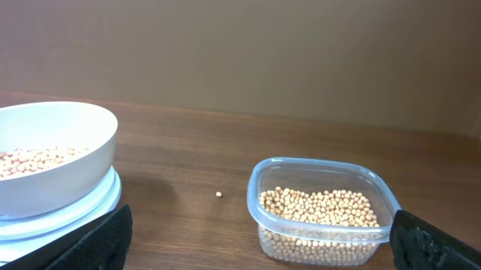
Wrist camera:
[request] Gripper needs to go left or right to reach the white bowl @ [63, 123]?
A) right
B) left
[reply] B) left
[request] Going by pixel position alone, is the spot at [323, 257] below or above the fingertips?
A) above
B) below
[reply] B) below
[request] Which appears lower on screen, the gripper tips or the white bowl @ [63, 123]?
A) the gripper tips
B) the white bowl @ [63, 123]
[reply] A) the gripper tips
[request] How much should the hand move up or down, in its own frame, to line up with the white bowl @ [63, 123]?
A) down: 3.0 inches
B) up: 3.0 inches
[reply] A) down: 3.0 inches
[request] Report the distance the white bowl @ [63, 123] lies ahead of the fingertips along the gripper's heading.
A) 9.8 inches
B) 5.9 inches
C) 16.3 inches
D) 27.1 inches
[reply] A) 9.8 inches
